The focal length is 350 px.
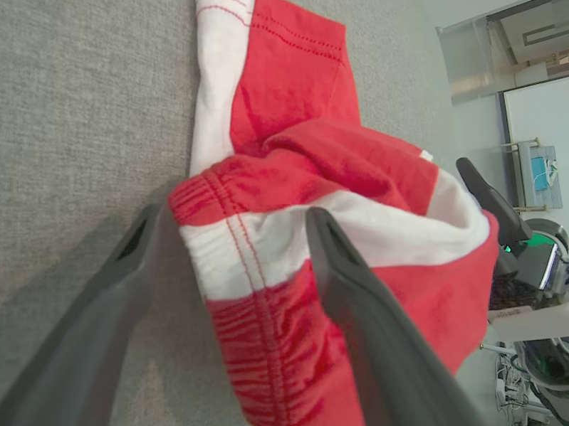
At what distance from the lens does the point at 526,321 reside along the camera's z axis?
249 millimetres

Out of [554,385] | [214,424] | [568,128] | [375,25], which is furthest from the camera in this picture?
[568,128]

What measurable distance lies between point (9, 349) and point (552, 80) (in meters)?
3.993

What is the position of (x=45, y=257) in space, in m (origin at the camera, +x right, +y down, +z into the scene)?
(-0.068, 0.013, 0.089)

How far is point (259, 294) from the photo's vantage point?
104mm

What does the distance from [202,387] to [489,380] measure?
2979 mm

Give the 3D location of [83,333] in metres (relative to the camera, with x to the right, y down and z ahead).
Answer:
(-0.038, 0.023, 0.061)

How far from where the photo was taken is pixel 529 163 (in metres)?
3.090

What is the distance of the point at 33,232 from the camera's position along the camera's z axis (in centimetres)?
8.6

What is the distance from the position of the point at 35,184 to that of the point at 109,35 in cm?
5.5

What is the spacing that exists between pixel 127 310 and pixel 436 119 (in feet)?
1.541

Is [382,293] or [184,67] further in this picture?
[184,67]

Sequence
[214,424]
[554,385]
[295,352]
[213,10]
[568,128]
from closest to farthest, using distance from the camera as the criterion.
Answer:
[295,352] < [213,10] < [214,424] < [554,385] < [568,128]

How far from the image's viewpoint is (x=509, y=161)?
3.219 metres

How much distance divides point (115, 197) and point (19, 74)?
0.045m

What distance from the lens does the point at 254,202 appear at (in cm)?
10.6

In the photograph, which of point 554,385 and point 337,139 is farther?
point 554,385

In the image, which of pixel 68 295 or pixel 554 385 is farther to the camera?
pixel 554 385

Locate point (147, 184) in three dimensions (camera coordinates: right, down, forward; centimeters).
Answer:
(-4.8, -1.0, 11.6)

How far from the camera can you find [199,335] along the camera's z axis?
13.9cm

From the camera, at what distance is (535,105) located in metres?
3.200

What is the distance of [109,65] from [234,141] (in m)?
0.055

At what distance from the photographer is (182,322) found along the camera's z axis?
0.131 meters
